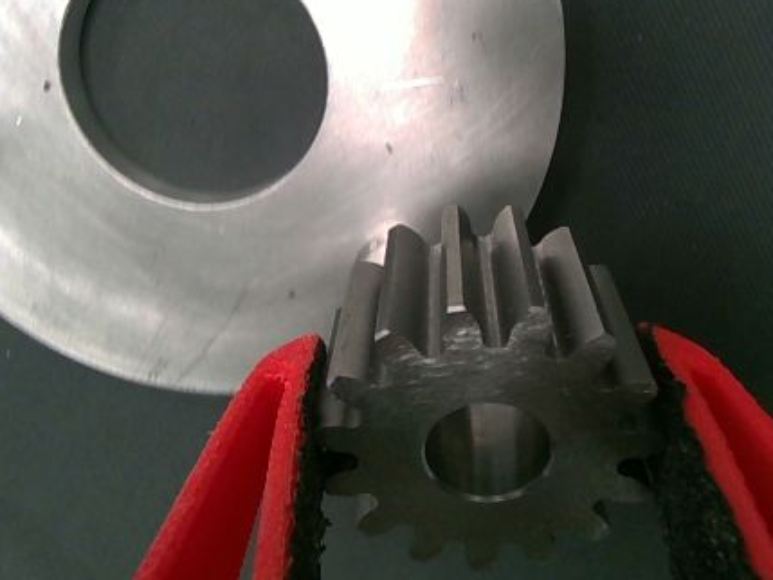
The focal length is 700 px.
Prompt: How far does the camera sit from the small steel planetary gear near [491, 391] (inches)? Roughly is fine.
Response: It's 3 in away.

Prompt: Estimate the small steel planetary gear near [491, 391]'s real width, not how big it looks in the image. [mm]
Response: roughly 37 mm

